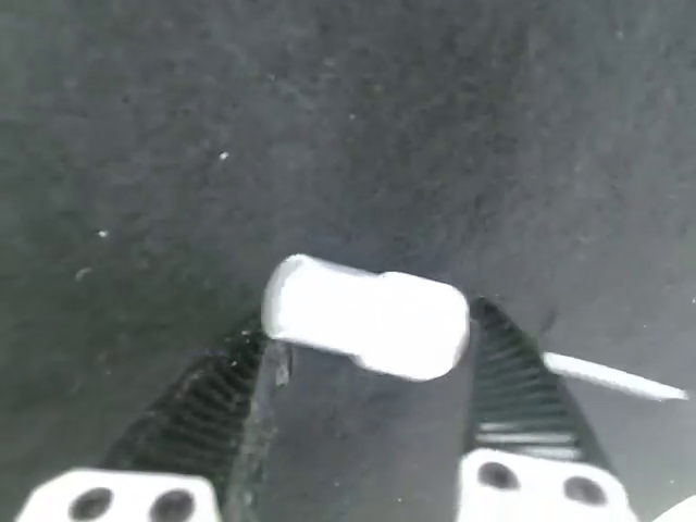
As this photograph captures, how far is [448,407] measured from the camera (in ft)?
0.566

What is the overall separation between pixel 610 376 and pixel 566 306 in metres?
0.060

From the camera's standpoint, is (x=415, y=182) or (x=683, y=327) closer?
(x=415, y=182)

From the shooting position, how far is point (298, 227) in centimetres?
11.5

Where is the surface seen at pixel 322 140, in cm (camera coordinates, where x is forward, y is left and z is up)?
(10.4, 0.4, 2.4)

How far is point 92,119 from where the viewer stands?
91 millimetres

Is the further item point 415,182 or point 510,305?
point 510,305

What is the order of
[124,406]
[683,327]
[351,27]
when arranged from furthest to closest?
[683,327] > [124,406] > [351,27]

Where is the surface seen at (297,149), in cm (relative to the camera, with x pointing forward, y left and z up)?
(10.3, 0.9, 2.2)

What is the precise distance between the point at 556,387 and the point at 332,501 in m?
0.112

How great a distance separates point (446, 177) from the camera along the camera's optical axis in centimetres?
12.1

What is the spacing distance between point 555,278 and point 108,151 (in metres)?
0.131

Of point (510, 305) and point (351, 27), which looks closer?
point (351, 27)

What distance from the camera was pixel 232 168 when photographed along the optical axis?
10.4 cm

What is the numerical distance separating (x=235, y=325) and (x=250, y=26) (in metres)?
0.068

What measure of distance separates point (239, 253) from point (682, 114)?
0.423 feet

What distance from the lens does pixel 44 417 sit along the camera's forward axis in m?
0.118

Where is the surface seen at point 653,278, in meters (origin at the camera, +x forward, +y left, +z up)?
(0.178, -0.112, -0.008)

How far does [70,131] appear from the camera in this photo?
9.1 cm

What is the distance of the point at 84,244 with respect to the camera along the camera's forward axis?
0.102 meters

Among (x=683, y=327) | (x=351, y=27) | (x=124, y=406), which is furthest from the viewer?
(x=683, y=327)

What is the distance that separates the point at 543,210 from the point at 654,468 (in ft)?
0.728

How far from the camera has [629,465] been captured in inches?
10.21
